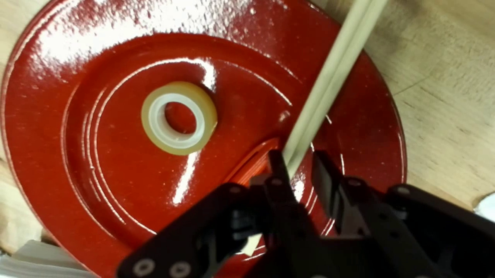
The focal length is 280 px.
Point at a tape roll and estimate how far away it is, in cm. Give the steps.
Location: (178, 143)
Opposite edges: (145, 133), (213, 104)
Span in pixels = √((213 − 145)² + (133 − 104)²) = 74 px
Physical span ≈ 4.9 cm
Depth = focal length × physical span / span in pixels = 280 × 4.9 / 74 = 18.5 cm
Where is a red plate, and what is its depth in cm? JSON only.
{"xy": [102, 49], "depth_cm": 16.1}
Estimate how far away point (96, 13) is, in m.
0.15
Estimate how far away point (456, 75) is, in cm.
15.7
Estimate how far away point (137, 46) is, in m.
0.16
